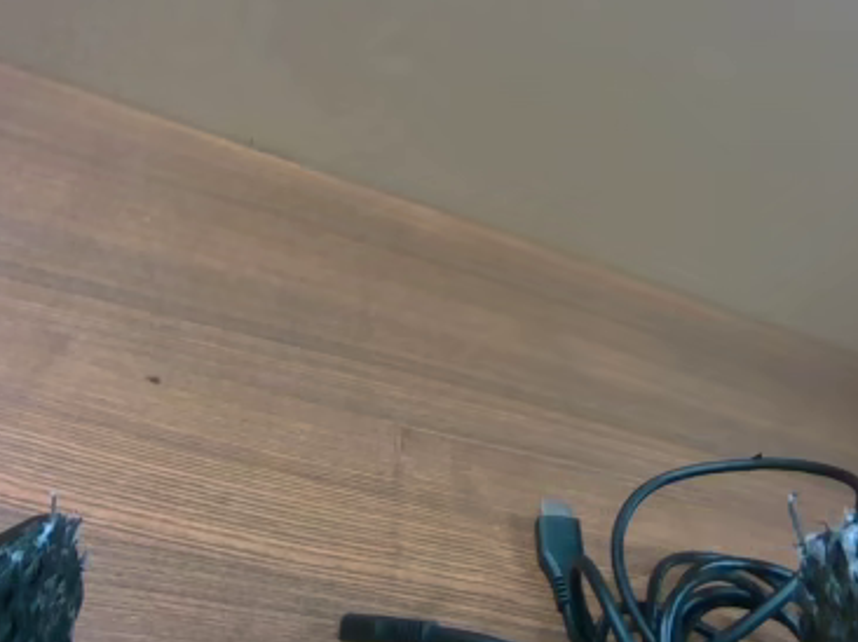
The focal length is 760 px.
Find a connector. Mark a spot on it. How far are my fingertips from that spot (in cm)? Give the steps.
Where the fingertips would meet: pixel (444, 563), depth ≈ 9.5 cm
Connector: pixel (556, 528), depth ≈ 34.8 cm
Forward = object depth − fingertip depth = 34.8 − 9.5 = 25.3 cm
Right of the fingertips ≈ 4.9 cm
Down from the fingertips ≈ 7.3 cm
Straight-line distance = √(forward² + right² + down²) = √(25.3² + 4.9² + 7.3²) = 26.8 cm
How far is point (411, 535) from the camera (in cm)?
32.9
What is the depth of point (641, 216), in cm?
65.1
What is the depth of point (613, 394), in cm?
49.6
